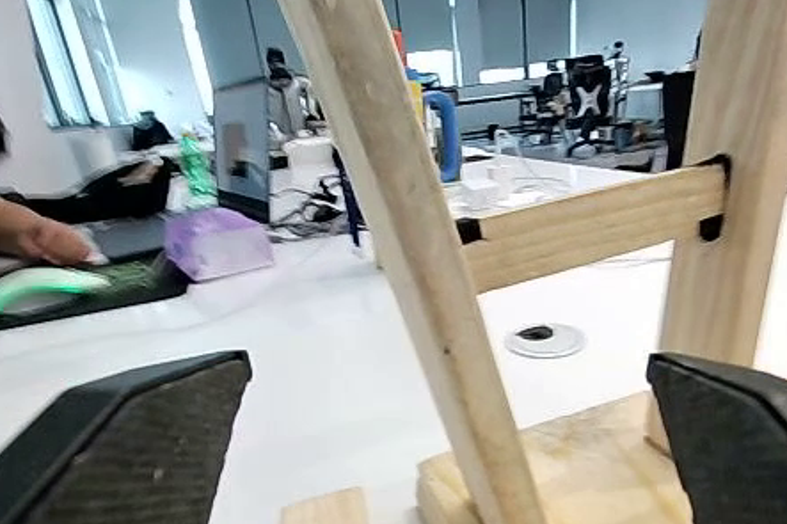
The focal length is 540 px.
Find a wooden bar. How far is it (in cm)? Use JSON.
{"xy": [526, 244], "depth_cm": 17.4}
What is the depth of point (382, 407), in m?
0.336
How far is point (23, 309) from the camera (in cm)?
60.1
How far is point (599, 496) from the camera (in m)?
0.213
